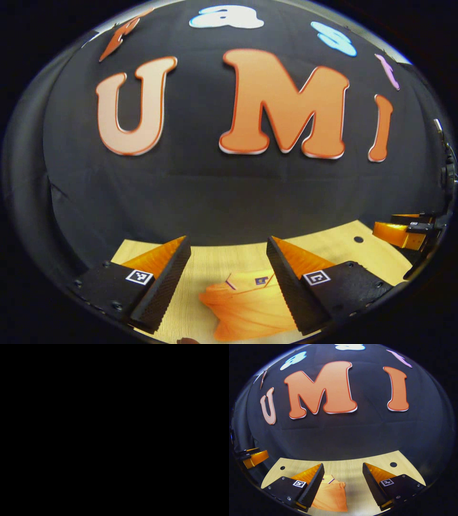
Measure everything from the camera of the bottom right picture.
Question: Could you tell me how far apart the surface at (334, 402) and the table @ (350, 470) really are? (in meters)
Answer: approximately 0.433 m

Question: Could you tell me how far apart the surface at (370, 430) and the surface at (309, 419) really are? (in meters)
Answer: approximately 0.314 m

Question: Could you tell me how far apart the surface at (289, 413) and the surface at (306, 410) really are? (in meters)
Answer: approximately 0.108 m

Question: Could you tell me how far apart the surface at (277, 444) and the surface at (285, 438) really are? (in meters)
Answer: approximately 0.136 m

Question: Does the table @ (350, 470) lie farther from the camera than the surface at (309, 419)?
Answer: yes

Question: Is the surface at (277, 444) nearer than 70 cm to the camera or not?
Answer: yes

